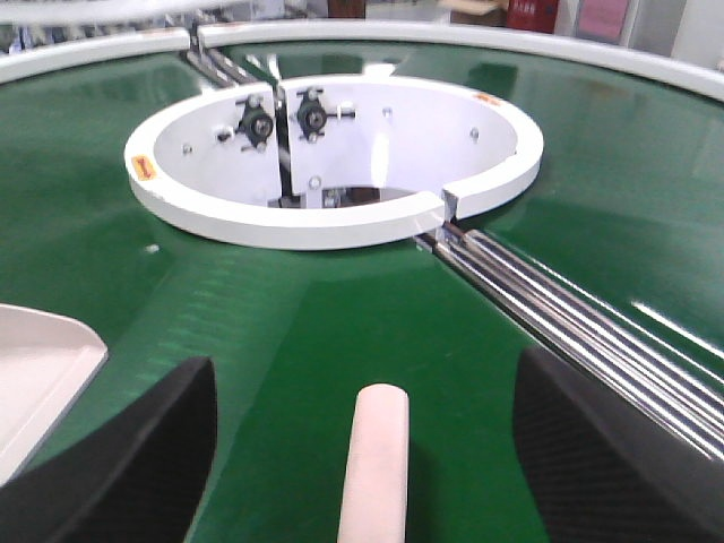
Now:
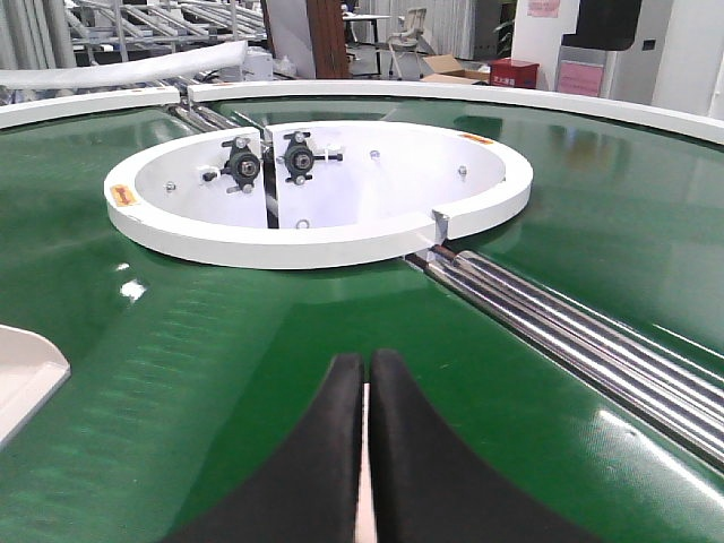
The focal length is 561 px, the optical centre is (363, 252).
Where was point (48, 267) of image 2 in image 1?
[77, 242]
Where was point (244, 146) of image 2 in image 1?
[258, 105]
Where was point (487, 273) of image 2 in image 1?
[492, 254]
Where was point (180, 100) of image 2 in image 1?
[190, 44]
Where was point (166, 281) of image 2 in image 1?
[190, 259]
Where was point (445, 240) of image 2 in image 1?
[454, 217]
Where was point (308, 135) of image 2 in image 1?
[320, 91]
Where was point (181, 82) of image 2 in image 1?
[191, 16]
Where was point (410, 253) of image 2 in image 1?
[419, 233]
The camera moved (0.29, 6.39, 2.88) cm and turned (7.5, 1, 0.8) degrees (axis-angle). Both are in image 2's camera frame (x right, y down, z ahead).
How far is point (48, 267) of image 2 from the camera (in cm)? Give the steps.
Same point in image 1: (77, 242)
Lens distortion: small
Corrected for the turn = (77, 242) rotated by (-7.5, -1, -0.8) degrees = (63, 320)
Disparity in y = 320 - 267 = 53 px
Pixels from centre = 320 - 252 = 68 px
Depth = (focal length * move down - pixels from centre * move ahead) / disparity = (561 * 6.39 - 68 * 2.88) / 53 = (3584.79 - 195.84) / 53 = 3388.95 / 53 = 63.9 cm
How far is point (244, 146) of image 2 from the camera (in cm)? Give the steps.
Same point in image 1: (258, 105)
Lens distortion: small
Corrected for the turn = (258, 105) rotated by (-7.5, -1, -0.8) degrees = (249, 182)
Disparity in y = 182 - 146 = 36 px
Pixels from centre = 182 - 252 = -70 px
Depth = (focal length * move down - pixels from centre * move ahead) / disparity = (561 * 6.39 - (-70) * 2.88) / 36 = (3584.79 - (-201.6)) / 36 = 3786.39 / 36 = 105.2 cm
